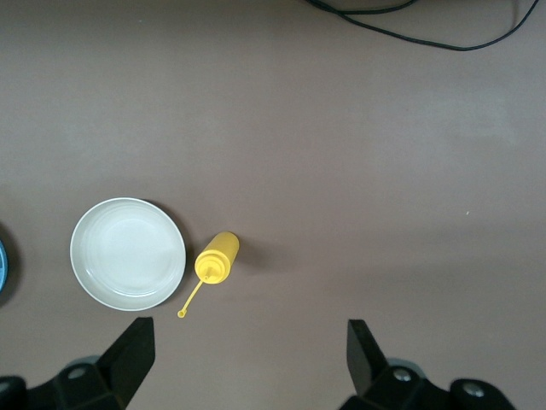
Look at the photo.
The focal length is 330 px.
The distance from the camera to the point at (122, 52) is 54.5 cm.
In this image, the depth of the point at (443, 86) is roughly 54.6 cm.
Seen from the camera, the point at (171, 319) lies at a depth of 59.9 cm.
